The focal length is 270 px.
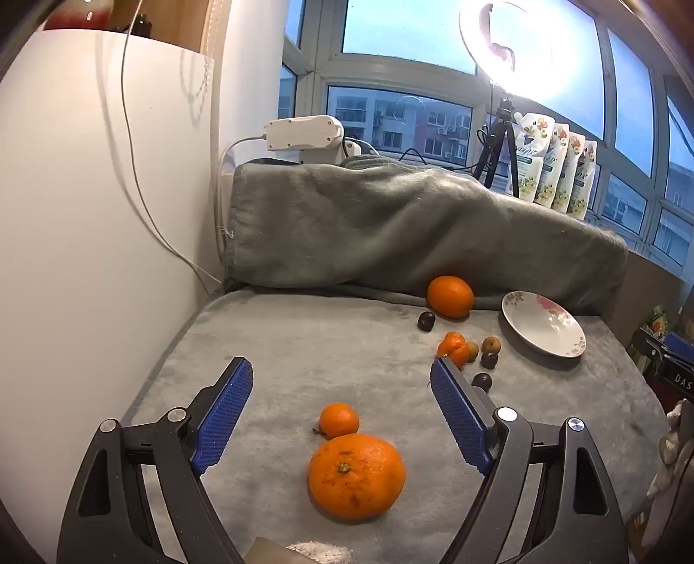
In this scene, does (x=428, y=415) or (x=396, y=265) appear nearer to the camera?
(x=428, y=415)

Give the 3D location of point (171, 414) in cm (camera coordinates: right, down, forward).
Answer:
(-5.6, 4.2, 6.7)

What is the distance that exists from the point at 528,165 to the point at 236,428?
713mm

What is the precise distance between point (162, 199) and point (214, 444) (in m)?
0.30

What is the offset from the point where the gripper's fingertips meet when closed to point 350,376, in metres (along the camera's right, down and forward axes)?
(0.010, 0.065, 0.159)

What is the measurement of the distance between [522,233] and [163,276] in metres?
0.53

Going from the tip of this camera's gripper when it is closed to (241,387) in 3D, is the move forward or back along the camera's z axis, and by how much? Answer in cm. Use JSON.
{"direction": "back", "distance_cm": 3.1}

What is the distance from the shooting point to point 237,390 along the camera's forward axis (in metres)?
0.09

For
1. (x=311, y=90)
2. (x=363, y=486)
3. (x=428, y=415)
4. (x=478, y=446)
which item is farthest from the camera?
(x=311, y=90)

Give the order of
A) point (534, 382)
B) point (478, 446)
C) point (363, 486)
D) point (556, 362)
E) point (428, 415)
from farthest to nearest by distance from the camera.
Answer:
point (556, 362) > point (534, 382) > point (428, 415) > point (363, 486) > point (478, 446)

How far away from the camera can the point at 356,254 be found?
378mm

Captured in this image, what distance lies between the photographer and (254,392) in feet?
0.84

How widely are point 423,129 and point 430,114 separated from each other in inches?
3.19

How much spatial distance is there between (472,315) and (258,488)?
0.39 metres

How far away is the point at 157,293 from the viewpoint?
0.898 feet

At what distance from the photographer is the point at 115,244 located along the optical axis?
0.627 ft

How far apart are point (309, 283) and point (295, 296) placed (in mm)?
33

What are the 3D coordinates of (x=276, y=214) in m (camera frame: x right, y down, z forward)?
(-0.097, -0.109, 0.373)

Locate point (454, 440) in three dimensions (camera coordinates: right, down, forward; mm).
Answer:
(112, 151, 216)

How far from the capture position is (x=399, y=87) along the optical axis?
2.742 feet

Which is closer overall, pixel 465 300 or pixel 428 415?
pixel 428 415

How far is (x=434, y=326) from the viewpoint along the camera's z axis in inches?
14.81

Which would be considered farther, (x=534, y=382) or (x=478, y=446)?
(x=534, y=382)

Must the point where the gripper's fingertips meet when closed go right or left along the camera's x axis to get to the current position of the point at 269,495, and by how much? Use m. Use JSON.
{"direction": "left", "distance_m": 0.059}

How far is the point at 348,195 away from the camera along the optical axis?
1.145 feet

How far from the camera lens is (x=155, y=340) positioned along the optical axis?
10.63 inches

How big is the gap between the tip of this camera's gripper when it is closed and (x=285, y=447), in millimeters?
141
